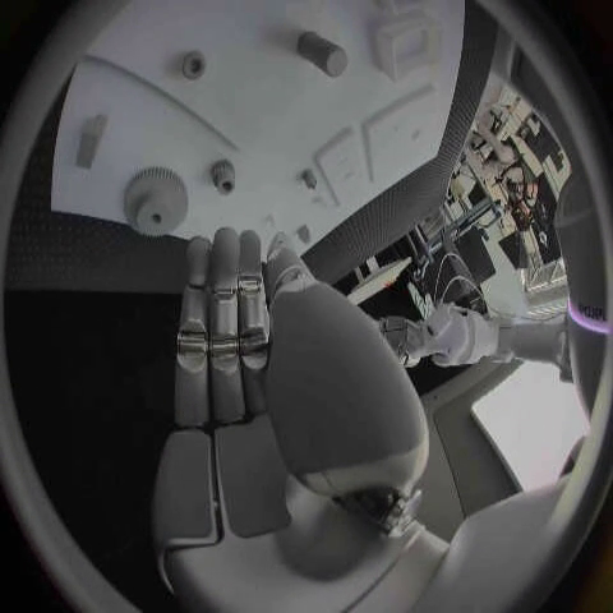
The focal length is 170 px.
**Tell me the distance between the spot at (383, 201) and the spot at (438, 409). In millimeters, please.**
Somewhere around 2537 millimeters.

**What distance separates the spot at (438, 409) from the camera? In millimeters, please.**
The spot at (438, 409) sits about 1722 millimeters away.

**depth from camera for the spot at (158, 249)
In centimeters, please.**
About 16.4 centimeters.

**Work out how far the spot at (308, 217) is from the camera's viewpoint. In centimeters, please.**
Around 26.5 centimeters.

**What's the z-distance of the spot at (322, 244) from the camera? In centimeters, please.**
About 38.2 centimeters.

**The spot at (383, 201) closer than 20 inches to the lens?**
Yep

